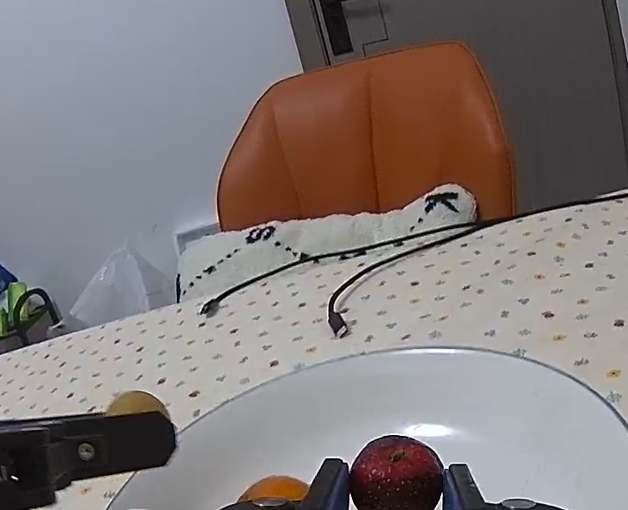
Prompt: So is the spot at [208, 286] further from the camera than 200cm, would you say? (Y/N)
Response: N.

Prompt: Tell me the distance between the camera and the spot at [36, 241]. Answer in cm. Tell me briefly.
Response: Roughly 193.7cm.

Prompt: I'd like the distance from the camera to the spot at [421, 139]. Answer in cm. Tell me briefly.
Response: It's about 89.6cm away.

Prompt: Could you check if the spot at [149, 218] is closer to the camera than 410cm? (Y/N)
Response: Y.

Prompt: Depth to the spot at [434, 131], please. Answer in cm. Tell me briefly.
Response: 87.4cm.

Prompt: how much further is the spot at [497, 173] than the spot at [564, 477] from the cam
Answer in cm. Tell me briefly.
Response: 56.8cm.

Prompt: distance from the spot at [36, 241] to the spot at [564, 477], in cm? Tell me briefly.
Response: 201.5cm

